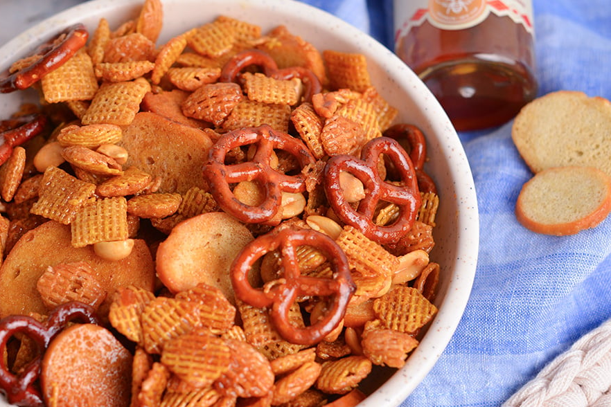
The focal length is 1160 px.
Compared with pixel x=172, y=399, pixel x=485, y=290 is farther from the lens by 10.5 cm.
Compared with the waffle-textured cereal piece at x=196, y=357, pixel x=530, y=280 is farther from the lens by 10.1 cm.
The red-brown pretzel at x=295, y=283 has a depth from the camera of 45.0 cm.
